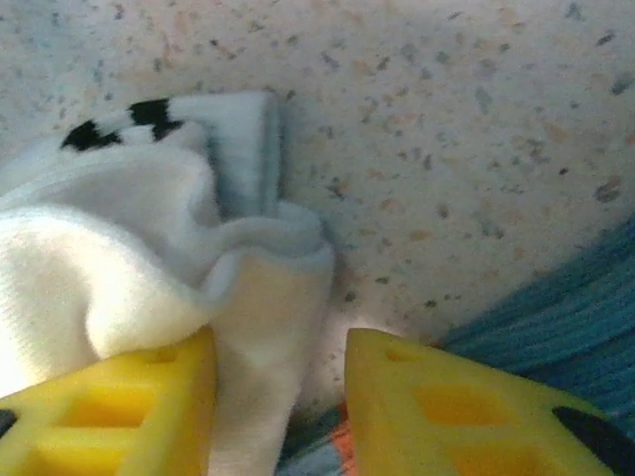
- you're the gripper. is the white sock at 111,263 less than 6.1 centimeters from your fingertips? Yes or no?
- Yes
